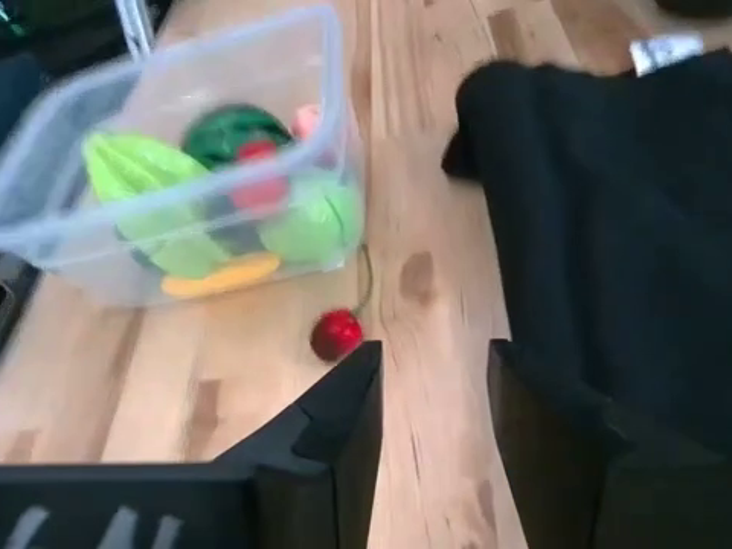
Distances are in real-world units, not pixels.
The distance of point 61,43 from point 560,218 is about 0.66 m.
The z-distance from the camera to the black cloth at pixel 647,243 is 0.19 m.
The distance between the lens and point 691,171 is 0.21 m.
